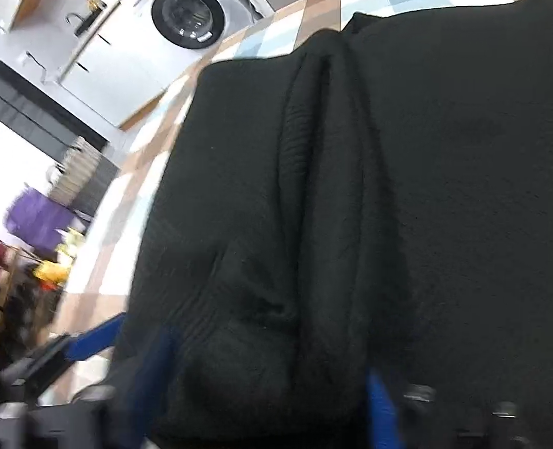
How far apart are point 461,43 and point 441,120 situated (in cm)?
8.5

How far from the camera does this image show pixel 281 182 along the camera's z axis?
0.183 m

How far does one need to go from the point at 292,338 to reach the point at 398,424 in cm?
7.6

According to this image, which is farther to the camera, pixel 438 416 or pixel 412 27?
pixel 412 27

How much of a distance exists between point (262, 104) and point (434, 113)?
12.5cm

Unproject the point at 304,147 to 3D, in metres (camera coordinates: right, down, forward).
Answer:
(0.017, -0.048, 0.191)

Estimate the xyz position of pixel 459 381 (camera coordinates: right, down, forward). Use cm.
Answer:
(7.9, 6.4, 10.4)

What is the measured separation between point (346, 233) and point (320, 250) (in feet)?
0.053

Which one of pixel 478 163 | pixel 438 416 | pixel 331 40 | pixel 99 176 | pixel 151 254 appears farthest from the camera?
pixel 99 176

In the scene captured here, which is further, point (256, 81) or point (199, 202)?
point (256, 81)

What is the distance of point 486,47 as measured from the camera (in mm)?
170

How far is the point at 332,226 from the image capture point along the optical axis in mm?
162

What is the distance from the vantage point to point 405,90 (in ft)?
0.635

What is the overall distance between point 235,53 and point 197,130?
0.984ft

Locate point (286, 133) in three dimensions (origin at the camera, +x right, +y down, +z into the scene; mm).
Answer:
(7, -59, 197)

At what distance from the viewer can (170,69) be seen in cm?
217.5

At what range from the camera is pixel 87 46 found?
2.014 metres

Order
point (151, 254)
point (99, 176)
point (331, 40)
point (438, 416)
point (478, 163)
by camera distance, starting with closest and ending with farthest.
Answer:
1. point (438, 416)
2. point (478, 163)
3. point (151, 254)
4. point (331, 40)
5. point (99, 176)

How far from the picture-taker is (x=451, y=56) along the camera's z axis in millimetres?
182

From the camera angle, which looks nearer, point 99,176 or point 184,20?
point 99,176

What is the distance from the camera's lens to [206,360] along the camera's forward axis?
13.6cm

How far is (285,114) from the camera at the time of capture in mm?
208

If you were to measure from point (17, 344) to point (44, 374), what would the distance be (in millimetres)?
1837
